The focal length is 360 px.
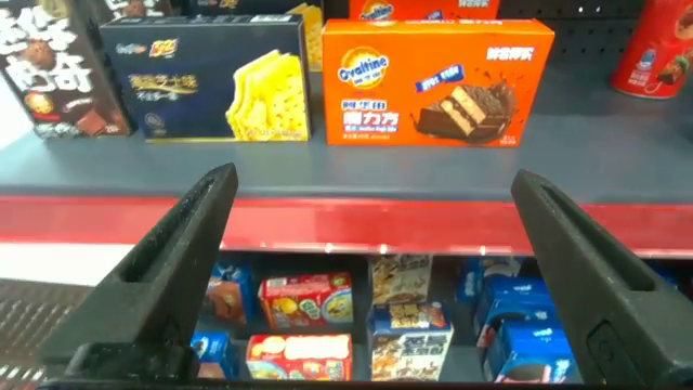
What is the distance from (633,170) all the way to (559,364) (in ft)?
1.065

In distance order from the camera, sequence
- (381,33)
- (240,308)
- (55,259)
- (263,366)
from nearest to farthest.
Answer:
(381,33), (55,259), (263,366), (240,308)

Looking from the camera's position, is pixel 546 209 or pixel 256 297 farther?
pixel 256 297

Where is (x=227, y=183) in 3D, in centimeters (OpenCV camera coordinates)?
(-4.0, -0.5, 11.8)

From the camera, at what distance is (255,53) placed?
28.1 cm

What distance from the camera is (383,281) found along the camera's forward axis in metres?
0.614

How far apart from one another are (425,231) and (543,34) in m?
0.170

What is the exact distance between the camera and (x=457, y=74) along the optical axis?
28.1 cm

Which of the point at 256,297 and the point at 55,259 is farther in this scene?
the point at 256,297

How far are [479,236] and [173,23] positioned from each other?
29.0cm

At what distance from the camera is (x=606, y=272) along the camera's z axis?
0.082 m

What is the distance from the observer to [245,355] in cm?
59.2

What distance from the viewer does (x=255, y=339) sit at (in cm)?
54.1

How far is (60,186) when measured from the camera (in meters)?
0.296

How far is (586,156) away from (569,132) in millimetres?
42

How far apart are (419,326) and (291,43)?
0.380 metres

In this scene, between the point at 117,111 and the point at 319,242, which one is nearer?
the point at 319,242

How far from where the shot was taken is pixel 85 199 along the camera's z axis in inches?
11.51

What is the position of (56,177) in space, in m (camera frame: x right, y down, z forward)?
(-0.252, -0.019, 0.305)

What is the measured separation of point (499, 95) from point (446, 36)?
0.069 m

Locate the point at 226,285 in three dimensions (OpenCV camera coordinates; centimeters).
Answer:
(-20.7, 14.9, 61.1)

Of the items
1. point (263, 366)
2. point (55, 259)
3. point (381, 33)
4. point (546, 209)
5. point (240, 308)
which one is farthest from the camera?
point (240, 308)

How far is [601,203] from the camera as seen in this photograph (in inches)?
10.56
